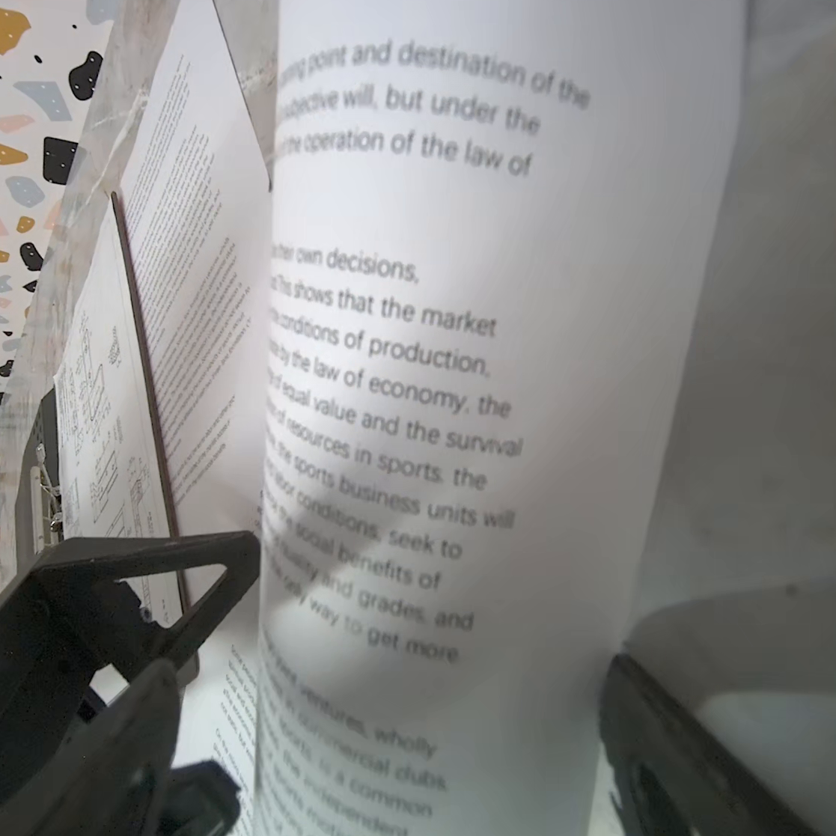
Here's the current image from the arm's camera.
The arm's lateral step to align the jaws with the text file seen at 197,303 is nine centimetres to the left.
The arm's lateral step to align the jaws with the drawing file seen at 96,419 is twenty-one centimetres to the left.
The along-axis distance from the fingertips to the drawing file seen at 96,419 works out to twenty-six centimetres.
